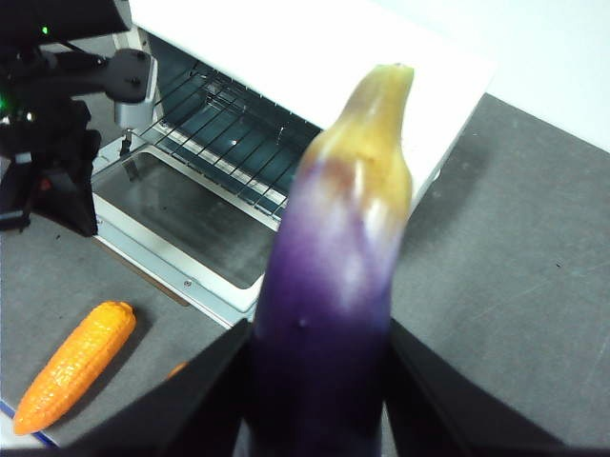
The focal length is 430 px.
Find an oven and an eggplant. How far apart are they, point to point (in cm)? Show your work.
Oven: at (315, 57), depth ≈ 42.0 cm
Eggplant: at (330, 286), depth ≈ 8.5 cm
Difference in the image plane ≈ 17.8 cm
Depth difference = 42.0 − 8.5 = 33.5 cm
Total distance = √(difference in the image plane² + depth difference²) = √(17.8² + 33.5²) = 37.9 cm
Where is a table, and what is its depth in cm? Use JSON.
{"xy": [496, 248], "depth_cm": 58.6}
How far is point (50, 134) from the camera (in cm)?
29.0
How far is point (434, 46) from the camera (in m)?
0.46
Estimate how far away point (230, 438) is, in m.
0.10
